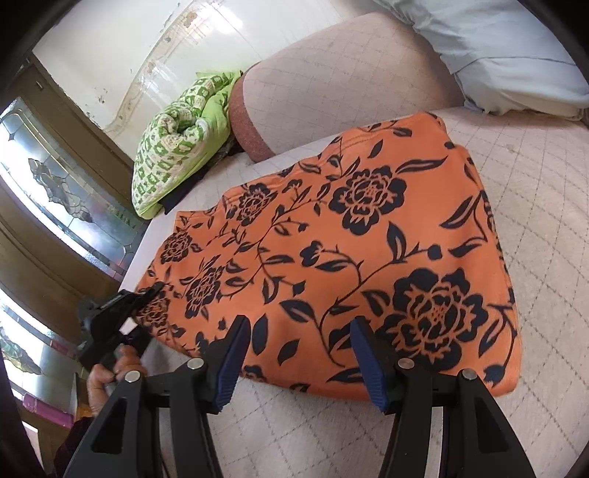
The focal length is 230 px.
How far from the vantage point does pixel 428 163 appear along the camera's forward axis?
161 millimetres

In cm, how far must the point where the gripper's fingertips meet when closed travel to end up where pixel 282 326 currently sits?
5.6

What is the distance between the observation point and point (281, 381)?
16.3 centimetres

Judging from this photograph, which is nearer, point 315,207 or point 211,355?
point 211,355

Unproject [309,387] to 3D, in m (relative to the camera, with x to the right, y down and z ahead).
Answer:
(0.009, 0.098, 0.151)

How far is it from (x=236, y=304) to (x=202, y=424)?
0.173 m

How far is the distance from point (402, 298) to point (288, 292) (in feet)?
0.308

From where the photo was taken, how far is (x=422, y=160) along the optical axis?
6.53 inches

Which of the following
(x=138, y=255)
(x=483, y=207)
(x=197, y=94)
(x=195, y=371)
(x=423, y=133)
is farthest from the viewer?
(x=138, y=255)

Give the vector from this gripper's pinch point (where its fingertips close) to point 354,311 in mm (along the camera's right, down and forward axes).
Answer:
(41, 2, 29)

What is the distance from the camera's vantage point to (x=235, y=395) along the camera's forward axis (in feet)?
0.622

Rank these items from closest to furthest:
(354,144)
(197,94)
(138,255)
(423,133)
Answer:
(423,133) < (354,144) < (197,94) < (138,255)

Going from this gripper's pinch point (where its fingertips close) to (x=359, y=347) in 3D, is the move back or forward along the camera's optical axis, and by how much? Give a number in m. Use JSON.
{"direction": "back", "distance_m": 0.031}

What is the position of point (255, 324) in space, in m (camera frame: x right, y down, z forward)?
(-0.037, 0.059, 0.195)

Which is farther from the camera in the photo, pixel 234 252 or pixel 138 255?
pixel 138 255

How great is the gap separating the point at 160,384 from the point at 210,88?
0.628m

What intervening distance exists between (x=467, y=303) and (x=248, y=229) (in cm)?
24.7

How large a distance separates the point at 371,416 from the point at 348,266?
118 millimetres

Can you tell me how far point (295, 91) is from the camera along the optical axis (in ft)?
1.101

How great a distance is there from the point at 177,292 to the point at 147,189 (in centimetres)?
40.6

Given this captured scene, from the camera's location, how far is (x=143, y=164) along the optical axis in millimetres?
443

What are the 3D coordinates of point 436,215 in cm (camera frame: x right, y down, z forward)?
(10.6, -3.3, 14.6)

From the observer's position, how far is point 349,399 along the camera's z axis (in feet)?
0.455

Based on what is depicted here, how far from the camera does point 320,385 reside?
146 millimetres

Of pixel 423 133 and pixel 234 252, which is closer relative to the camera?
pixel 423 133

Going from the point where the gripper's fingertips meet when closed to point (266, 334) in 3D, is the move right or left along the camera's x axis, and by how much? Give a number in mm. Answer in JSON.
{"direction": "left", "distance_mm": 27}

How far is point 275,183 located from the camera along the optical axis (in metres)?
0.297
